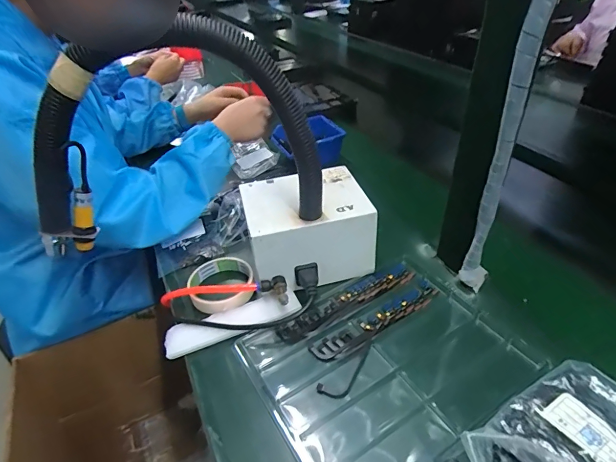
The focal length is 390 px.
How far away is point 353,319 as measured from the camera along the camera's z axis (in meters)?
0.467

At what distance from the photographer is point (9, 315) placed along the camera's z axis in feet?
2.123

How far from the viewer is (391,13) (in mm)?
1559

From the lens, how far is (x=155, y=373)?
0.871 m

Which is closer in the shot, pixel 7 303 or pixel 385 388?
pixel 385 388

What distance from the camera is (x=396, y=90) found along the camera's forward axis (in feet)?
5.255

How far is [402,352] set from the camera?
1.401 feet

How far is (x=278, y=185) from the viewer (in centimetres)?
53.2

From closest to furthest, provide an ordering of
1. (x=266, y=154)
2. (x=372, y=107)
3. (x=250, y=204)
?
(x=250, y=204), (x=266, y=154), (x=372, y=107)

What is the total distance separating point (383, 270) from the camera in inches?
21.01

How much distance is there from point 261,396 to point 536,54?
0.411 metres

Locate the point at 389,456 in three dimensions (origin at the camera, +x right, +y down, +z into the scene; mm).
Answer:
(72, 201, 346)

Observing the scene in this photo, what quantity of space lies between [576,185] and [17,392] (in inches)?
49.77

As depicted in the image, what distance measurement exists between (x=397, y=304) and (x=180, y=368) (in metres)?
0.628

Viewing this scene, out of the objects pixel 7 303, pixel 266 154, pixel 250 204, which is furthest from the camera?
pixel 266 154

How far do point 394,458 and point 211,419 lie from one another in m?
0.178

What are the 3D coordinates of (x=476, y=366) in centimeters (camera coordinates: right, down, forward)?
(17.8, 14.3, 41.0)

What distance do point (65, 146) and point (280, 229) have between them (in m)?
0.232

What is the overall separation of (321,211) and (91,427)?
0.733m

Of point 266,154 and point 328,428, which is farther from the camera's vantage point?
point 266,154

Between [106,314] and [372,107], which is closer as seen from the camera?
[106,314]

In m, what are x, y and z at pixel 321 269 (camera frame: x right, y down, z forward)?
(0.017, 0.051, 0.506)

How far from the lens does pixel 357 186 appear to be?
0.525 metres
